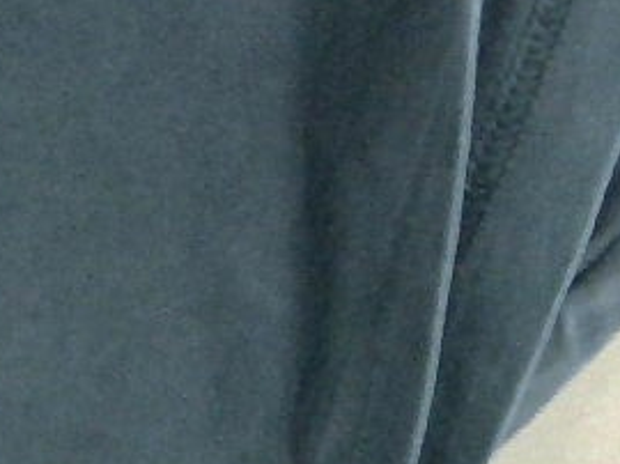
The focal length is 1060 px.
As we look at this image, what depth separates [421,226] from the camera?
165mm

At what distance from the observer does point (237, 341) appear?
0.552 ft

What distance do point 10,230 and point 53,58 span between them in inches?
1.08

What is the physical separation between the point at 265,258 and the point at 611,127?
59mm

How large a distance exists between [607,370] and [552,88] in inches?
2.26

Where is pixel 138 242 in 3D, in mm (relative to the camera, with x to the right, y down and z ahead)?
(-27, 2, 166)

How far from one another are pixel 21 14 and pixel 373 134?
0.190ft

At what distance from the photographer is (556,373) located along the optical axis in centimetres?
18.9

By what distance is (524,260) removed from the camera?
0.558ft

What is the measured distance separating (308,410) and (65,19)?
2.83 inches

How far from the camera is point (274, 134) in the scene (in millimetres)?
170

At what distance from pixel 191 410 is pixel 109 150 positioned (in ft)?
0.140

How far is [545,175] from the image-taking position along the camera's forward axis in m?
0.171

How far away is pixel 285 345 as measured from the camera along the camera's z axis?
6.64 inches

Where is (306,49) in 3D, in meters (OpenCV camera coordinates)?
(-0.001, -0.029, 0.171)

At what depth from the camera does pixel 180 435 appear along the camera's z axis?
6.54 inches

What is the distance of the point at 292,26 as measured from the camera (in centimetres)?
17.0

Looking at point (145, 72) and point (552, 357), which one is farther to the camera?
point (552, 357)

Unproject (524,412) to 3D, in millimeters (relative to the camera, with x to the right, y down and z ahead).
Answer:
(37, 31, 191)
